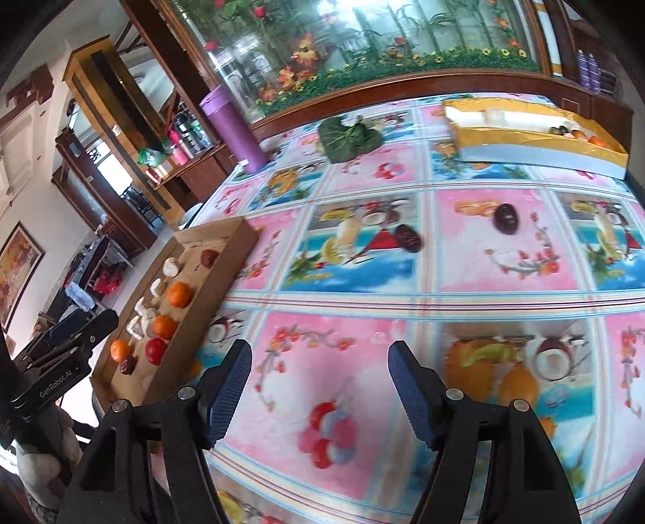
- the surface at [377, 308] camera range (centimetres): 18.1
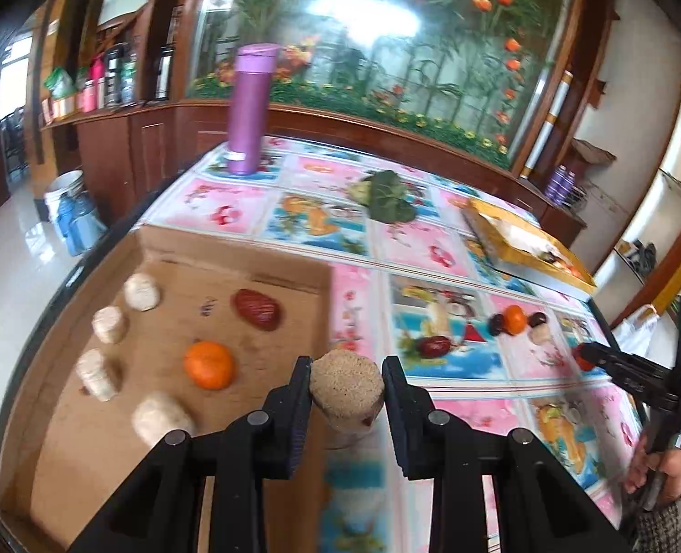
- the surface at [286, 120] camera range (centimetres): 110.2
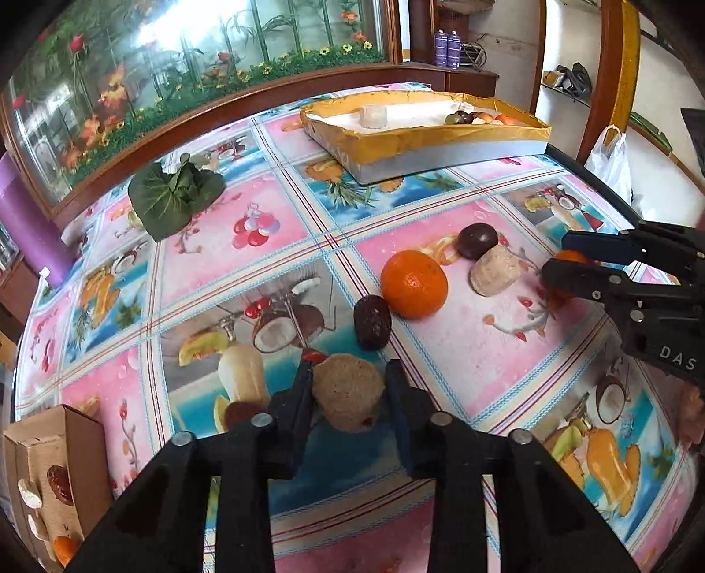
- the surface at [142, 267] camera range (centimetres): 19.4
